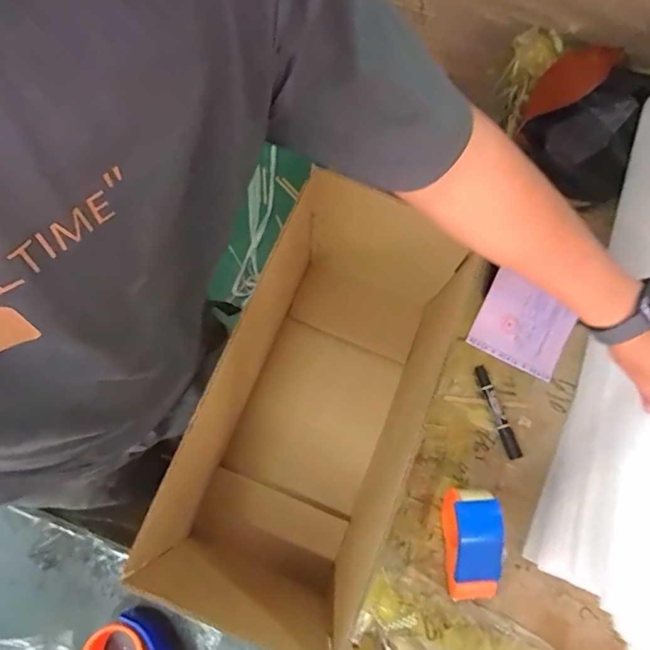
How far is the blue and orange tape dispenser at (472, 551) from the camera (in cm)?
63.4
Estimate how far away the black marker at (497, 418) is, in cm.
71.6
